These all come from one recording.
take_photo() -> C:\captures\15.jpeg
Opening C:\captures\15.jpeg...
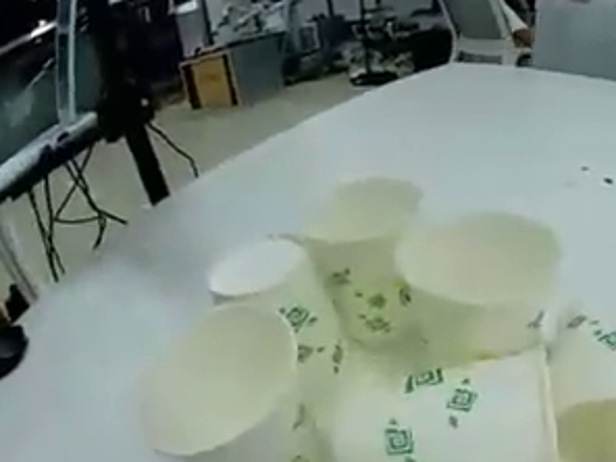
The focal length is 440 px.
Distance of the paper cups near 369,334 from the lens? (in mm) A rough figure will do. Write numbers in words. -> Two hundred fifty-three millimetres
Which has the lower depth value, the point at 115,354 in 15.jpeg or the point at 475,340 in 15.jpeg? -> The point at 475,340 in 15.jpeg
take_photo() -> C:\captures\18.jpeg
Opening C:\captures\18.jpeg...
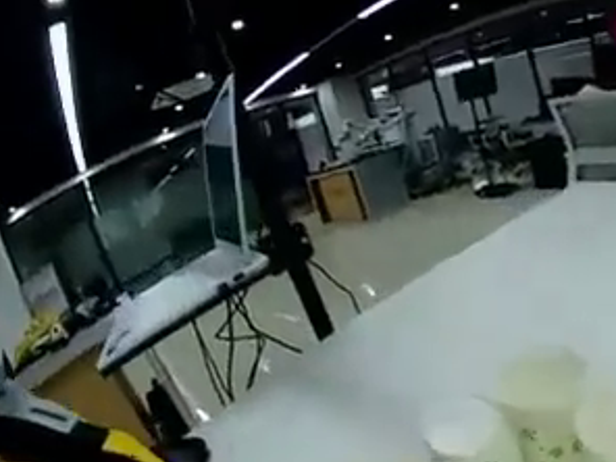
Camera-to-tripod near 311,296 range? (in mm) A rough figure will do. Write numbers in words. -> Seven hundred fifty-five millimetres
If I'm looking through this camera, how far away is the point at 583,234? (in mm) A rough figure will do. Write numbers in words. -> Six hundred sixty-nine millimetres
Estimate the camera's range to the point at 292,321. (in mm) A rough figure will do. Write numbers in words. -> Two thousand eight hundred sixty-four millimetres
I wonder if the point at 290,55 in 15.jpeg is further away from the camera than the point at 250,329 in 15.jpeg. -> Yes
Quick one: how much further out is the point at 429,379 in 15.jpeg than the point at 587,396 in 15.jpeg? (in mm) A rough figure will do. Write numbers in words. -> Thirty-nine millimetres
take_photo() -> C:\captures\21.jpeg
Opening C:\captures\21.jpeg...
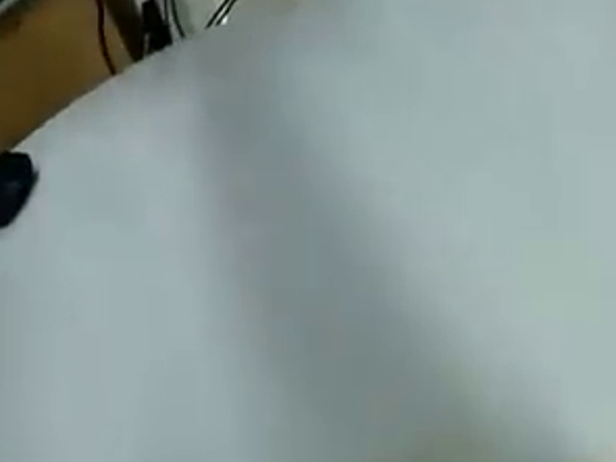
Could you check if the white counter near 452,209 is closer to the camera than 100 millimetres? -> No
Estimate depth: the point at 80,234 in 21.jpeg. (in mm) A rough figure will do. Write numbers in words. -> Two hundred forty-four millimetres
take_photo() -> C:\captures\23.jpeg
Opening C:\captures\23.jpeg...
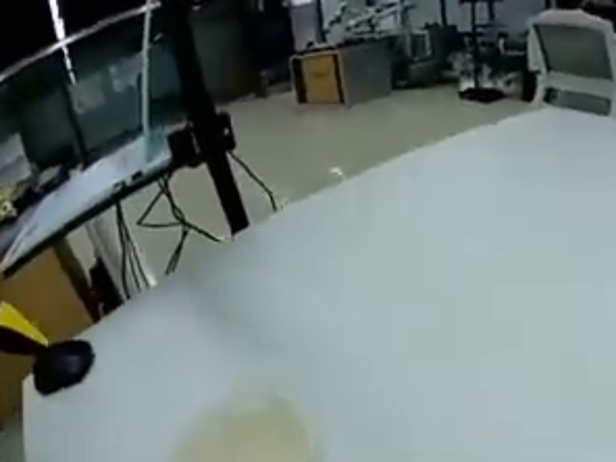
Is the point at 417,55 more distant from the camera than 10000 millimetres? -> No
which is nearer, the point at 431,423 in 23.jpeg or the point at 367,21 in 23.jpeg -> The point at 431,423 in 23.jpeg
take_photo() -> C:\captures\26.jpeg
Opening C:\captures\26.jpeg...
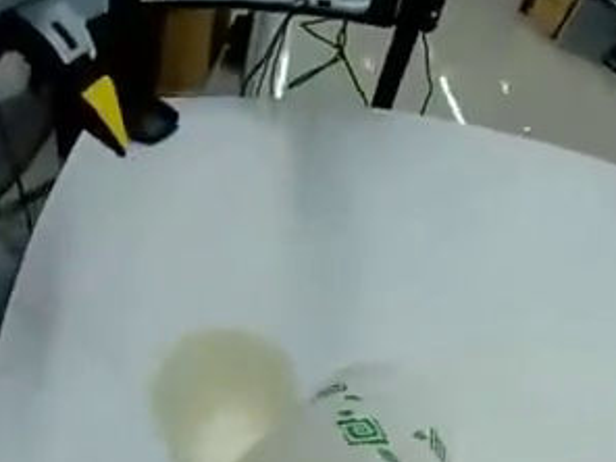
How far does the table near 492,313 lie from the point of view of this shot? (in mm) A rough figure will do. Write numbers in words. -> Three hundred sixty-nine millimetres
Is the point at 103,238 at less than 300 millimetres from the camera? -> No
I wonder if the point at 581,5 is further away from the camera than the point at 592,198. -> Yes
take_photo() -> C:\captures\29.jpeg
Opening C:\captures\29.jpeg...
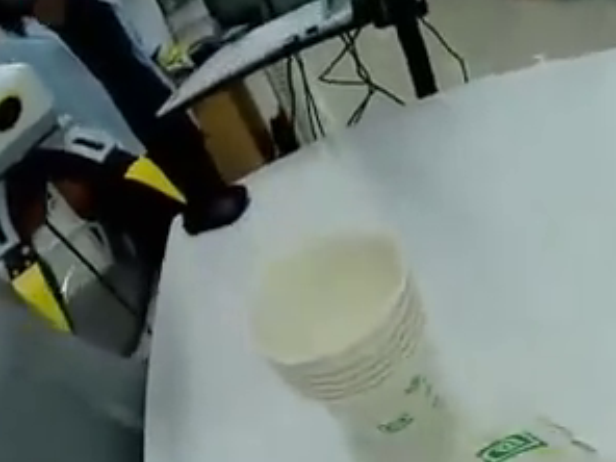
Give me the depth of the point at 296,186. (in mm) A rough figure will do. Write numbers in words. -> Five hundred fifteen millimetres
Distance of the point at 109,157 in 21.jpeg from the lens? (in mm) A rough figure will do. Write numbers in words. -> Two hundred seventy-eight millimetres
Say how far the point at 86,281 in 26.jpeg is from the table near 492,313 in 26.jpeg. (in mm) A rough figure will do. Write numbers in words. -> Three hundred sixty-seven millimetres
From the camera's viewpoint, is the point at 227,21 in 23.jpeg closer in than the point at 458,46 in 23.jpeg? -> No
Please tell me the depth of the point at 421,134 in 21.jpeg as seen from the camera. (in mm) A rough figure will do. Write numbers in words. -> Two hundred twenty-five millimetres
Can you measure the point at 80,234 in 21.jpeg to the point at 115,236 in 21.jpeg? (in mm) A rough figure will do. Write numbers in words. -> Thirty-three millimetres
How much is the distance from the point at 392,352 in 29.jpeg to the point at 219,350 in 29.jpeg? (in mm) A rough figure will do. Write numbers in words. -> Two hundred nineteen millimetres
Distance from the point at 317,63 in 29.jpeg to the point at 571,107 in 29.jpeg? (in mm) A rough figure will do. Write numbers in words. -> Three thousand two hundred three millimetres
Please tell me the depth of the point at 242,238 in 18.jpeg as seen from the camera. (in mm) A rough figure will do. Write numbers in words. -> Five hundred sixty millimetres
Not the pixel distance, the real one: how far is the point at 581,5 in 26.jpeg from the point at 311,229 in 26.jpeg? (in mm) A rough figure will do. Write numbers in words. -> Four thousand three hundred eighty millimetres
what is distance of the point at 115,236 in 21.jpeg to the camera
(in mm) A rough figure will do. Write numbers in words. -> Two hundred thirty-four millimetres
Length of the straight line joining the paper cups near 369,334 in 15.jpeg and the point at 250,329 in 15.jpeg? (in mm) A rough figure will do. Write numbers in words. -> One hundred millimetres
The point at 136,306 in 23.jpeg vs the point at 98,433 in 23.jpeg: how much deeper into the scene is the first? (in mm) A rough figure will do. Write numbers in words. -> One hundred ninety-one millimetres
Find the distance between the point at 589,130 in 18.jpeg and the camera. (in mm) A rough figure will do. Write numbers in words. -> One thousand seven hundred eight millimetres
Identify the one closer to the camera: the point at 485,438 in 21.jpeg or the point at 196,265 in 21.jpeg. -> The point at 485,438 in 21.jpeg
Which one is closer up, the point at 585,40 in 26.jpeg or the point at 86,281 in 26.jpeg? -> The point at 86,281 in 26.jpeg
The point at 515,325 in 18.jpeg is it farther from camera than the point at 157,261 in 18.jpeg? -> No
